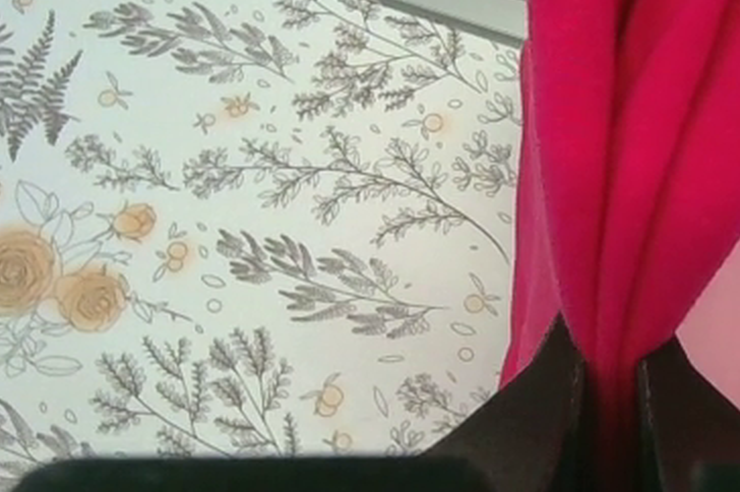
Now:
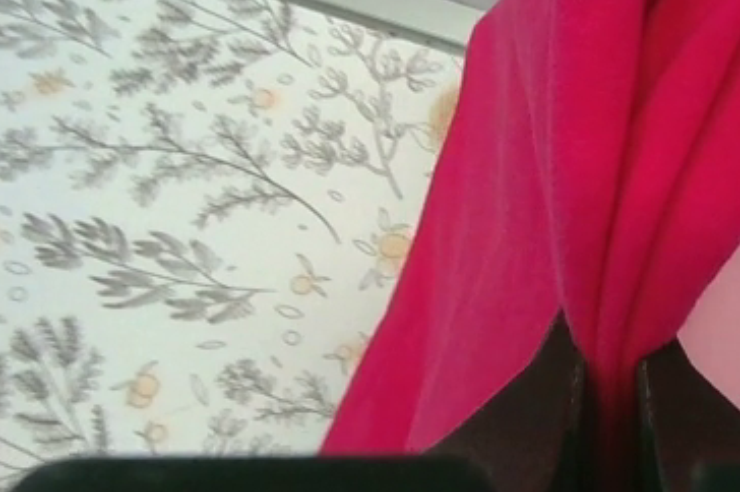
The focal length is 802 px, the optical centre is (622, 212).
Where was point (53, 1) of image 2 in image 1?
[240, 28]
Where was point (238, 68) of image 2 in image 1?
[410, 92]
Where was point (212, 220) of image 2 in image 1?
[389, 239]
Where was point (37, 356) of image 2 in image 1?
[233, 365]
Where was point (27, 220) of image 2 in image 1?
[221, 236]
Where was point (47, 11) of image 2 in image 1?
[235, 38]
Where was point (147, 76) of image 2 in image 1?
[326, 100]
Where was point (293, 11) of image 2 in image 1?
[461, 37]
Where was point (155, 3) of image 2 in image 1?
[332, 30]
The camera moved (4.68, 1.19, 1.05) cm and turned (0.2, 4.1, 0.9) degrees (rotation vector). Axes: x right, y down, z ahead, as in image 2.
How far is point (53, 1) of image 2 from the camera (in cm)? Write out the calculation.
In image 1: (240, 28)
Lens distortion: too large to triangulate
Depth ≈ 36.8 cm
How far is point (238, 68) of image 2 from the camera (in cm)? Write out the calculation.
In image 1: (410, 92)
Lens distortion: small
Corrected for the turn = (410, 92) rotated by (-0.2, -4.1, -0.9) degrees = (346, 96)
Parallax in x = 346 - 238 = 108 px
Pixels from centre = 346 - 622 = -276 px
Depth = (focal length · move right - pixels from centre · move ahead) / parallax = (802 · 4.68 - (-276) · 1.05) / 108 = (3753.36 - (-289.8)) / 108 = 4043.16 / 108 = 37.4 cm
